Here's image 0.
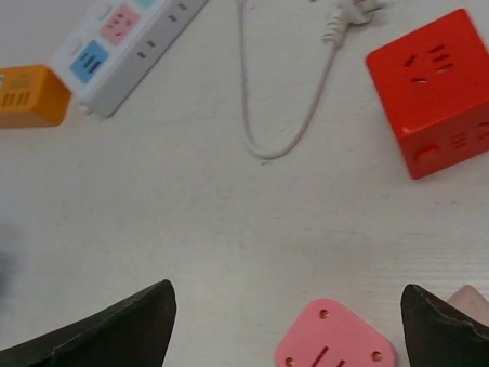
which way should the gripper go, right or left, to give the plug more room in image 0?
left

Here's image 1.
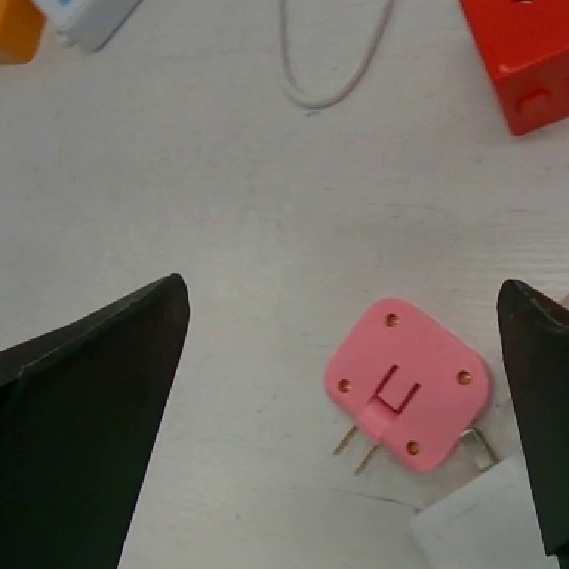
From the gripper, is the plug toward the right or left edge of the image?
right

